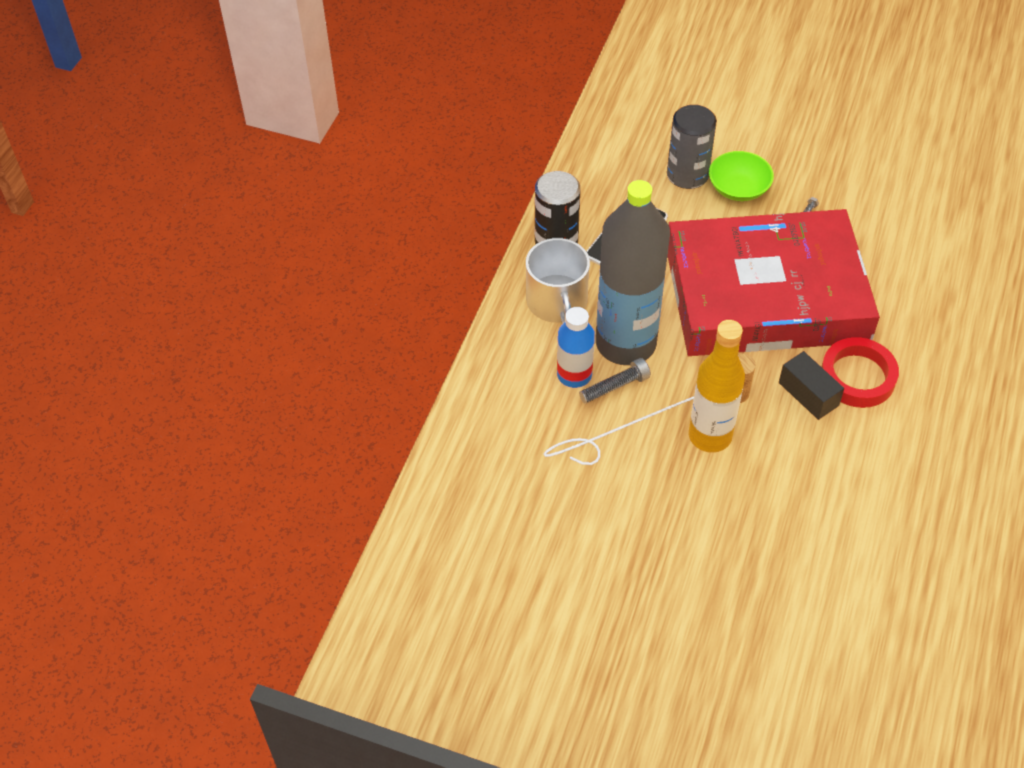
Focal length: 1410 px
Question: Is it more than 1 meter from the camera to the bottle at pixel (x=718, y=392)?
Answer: yes

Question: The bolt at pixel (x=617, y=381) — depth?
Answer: Somewhere near 1.95 meters.

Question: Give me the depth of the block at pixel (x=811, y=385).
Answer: Depth: 1.92 meters.

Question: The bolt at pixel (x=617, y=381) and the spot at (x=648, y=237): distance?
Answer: Around 0.24 meters.

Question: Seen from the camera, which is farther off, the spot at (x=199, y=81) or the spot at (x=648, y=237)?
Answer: The spot at (x=199, y=81), it's more distant.

